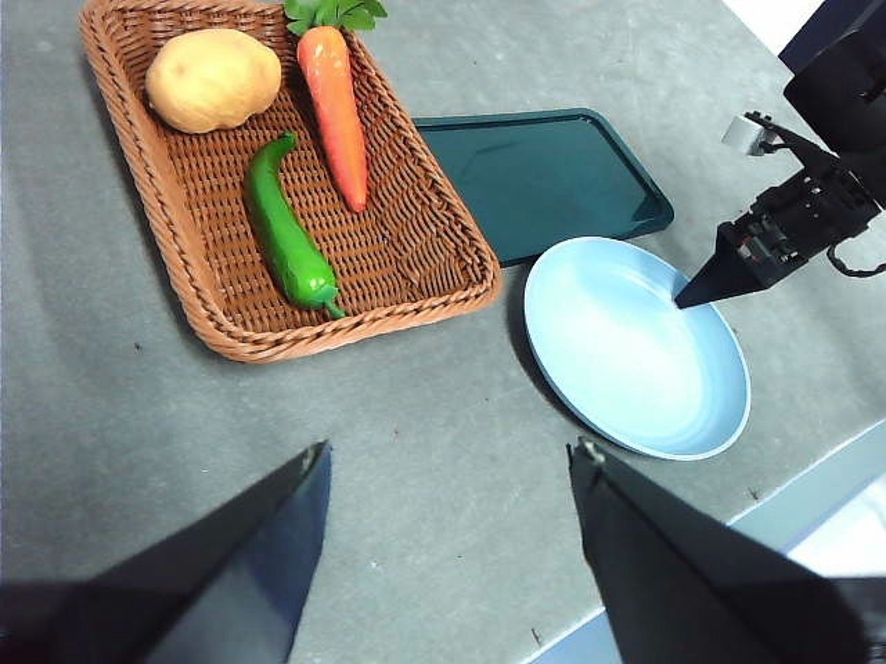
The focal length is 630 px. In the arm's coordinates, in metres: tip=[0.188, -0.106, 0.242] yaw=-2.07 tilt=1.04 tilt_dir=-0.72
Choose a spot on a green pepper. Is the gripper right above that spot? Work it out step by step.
Green pepper: pixel (284, 227)
Spot straight below the gripper: below the picture
Error right in the picture ≈ -0.045 m
Error up in the picture ≈ 0.237 m
Picture right, in the arm's axes = (cos(yaw), sin(yaw)) = (cos(-2.07), sin(-2.07)) = (-0.479, -0.878)
Picture up, in the arm's axes = (-sin(yaw), cos(yaw)) = (0.878, -0.479)
Move = error right × picture right + error up × picture up = -0.045 × (-0.479, -0.878) + 0.237 × (0.878, -0.479) = (0.230, -0.074) m
Target = tip + move = (0.188, -0.106) + (0.230, -0.074) = (0.418, -0.180) m
Distance to move = √(0.230² + (-0.074)²) = 0.242 m
Lined up (within 0.02 m)? 0.242 ≥ 0.02, so no
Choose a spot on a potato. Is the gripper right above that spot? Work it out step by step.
Potato: pixel (213, 78)
Spot straight below the gripper: below the picture
Error right in the picture ≈ -0.107 m
Error up in the picture ≈ 0.328 m
Picture right, in the arm's axes = (cos(yaw), sin(yaw)) = (cos(-2.07), sin(-2.07)) = (-0.479, -0.878)
Picture up, in the arm's axes = (-sin(yaw), cos(yaw)) = (0.878, -0.479)
Move = error right × picture right + error up × picture up = -0.107 × (-0.479, -0.878) + 0.328 × (0.878, -0.479) = (0.339, -0.063) m
Target = tip + move = (0.188, -0.106) + (0.339, -0.063) = (0.527, -0.169) m
Distance to move = √(0.339² + (-0.063)²) = 0.345 m
Lined up (within 0.02 m)? 0.345 ≥ 0.02, so no
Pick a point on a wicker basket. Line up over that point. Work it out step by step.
Wicker basket: pixel (360, 323)
Spot straight below the gripper: below the picture
Error right in the picture ≈ 0.004 m
Error up in the picture ≈ 0.163 m
Picture right, in the arm's axes = (cos(yaw), sin(yaw)) = (cos(-2.07), sin(-2.07)) = (-0.479, -0.878)
Picture up, in the arm's axes = (-sin(yaw), cos(yaw)) = (0.878, -0.479)
Move = error right × picture right + error up × picture up = 0.004 × (-0.479, -0.878) + 0.163 × (0.878, -0.479) = (0.141, -0.082) m
Target = tip + move = (0.188, -0.106) + (0.141, -0.082) = (0.329, -0.188) m
Distance to move = √(0.141² + (-0.082)²) = 0.163 m
Lined up before the move (within 0.02 m)? 0.163 ≥ 0.02, so no
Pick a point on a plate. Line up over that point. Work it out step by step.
Plate: pixel (623, 360)
Spot straight below the gripper: below the picture
Error right in the picture ≈ 0.227 m
Error up in the picture ≈ 0.230 m
Picture right, in the arm's axes = (cos(yaw), sin(yaw)) = (cos(-2.07), sin(-2.07)) = (-0.479, -0.878)
Picture up, in the arm's axes = (-sin(yaw), cos(yaw)) = (0.878, -0.479)
Move = error right × picture right + error up × picture up = 0.227 × (-0.479, -0.878) + 0.230 × (0.878, -0.479) = (0.093, -0.309) m
Target = tip + move = (0.188, -0.106) + (0.093, -0.309) = (0.281, -0.415) m
Distance to move = √(0.093² + (-0.309)²) = 0.323 m
Lined up before the move (within 0.02 m)? 0.323 ≥ 0.02, so no
